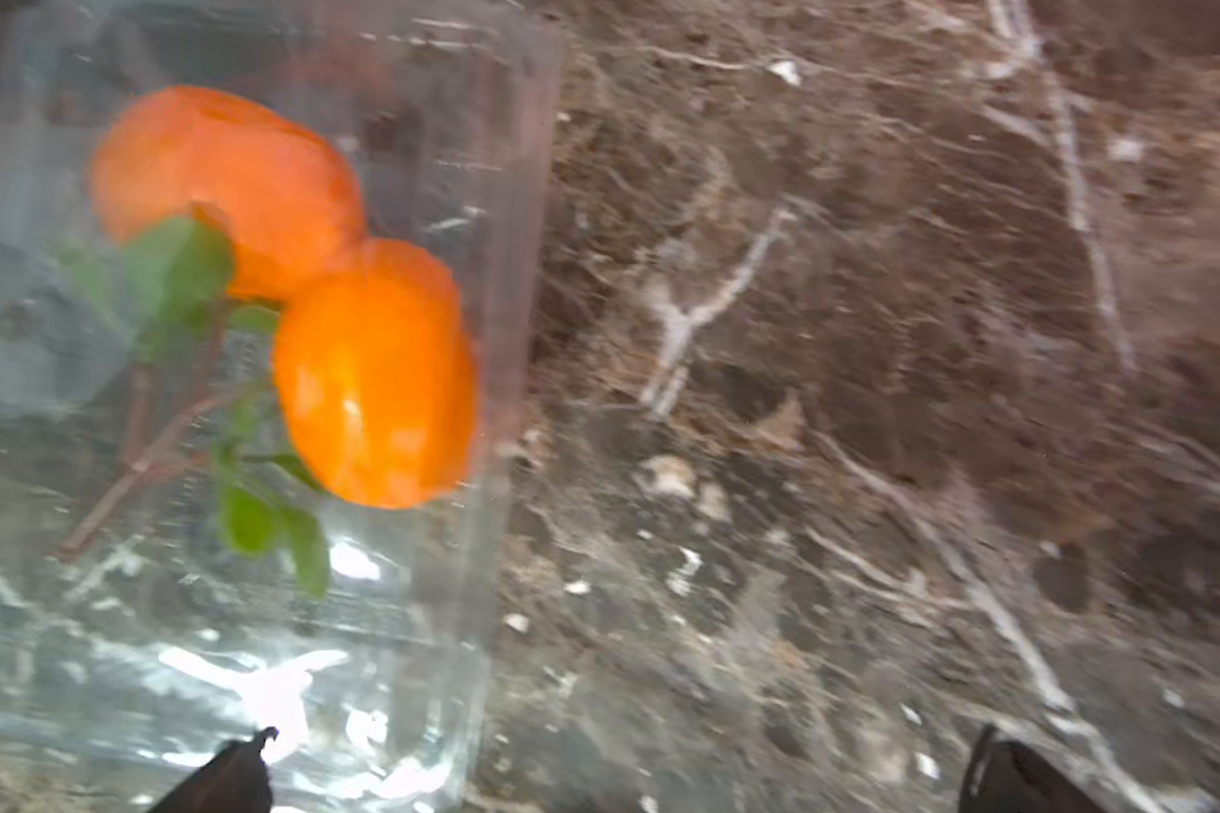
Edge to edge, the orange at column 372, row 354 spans 45 millimetres.
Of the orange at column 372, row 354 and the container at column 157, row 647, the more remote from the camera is the container.
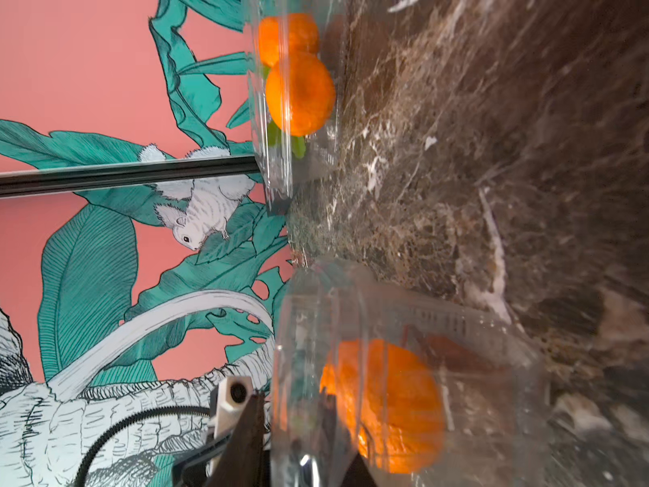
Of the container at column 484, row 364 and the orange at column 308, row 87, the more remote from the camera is the orange.
